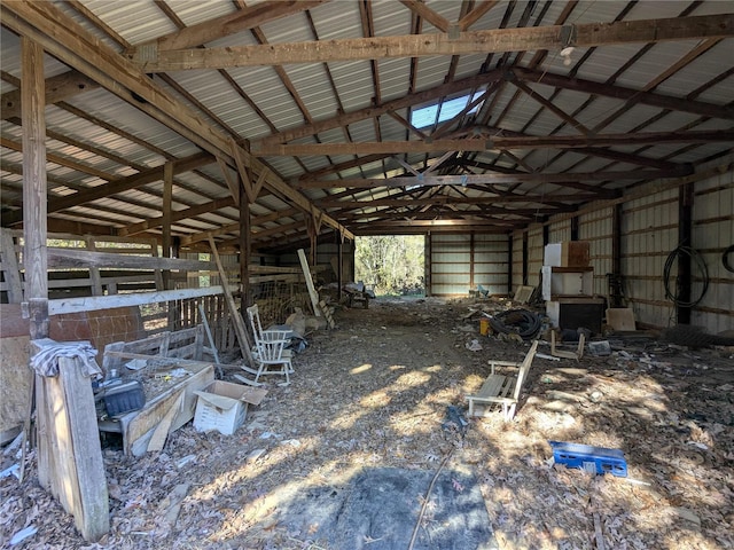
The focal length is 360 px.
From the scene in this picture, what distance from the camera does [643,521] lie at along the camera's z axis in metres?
2.21

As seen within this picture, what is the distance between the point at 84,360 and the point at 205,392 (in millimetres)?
1479

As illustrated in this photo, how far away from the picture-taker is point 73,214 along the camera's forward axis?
7.84 m

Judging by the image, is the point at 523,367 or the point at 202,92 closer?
the point at 523,367

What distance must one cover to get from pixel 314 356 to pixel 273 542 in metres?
3.97

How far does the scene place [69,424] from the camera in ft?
6.67

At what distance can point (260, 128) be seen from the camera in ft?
18.4

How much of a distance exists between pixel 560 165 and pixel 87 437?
10.6m

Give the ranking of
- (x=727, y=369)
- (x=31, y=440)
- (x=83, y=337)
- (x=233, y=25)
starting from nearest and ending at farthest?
(x=31, y=440) < (x=233, y=25) < (x=83, y=337) < (x=727, y=369)

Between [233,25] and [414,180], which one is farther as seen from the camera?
[414,180]

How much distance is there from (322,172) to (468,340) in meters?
4.87

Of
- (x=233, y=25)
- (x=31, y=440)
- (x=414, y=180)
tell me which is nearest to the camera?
(x=31, y=440)

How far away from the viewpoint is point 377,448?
3.03 meters

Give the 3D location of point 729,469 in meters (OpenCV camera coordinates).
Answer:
(2.75, 1.47, 2.74)

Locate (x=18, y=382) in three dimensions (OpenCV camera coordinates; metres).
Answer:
(-2.74, 0.84, 2.84)

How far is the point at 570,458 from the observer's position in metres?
2.74

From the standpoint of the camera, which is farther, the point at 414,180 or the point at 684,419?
the point at 414,180

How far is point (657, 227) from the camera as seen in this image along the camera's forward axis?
334 inches

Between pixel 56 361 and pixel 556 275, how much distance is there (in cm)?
833

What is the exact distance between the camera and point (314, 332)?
795 centimetres

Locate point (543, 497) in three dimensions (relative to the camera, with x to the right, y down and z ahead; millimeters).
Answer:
(1173, 1486, 2410)

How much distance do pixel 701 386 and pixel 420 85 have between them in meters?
5.61

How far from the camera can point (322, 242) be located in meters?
19.8
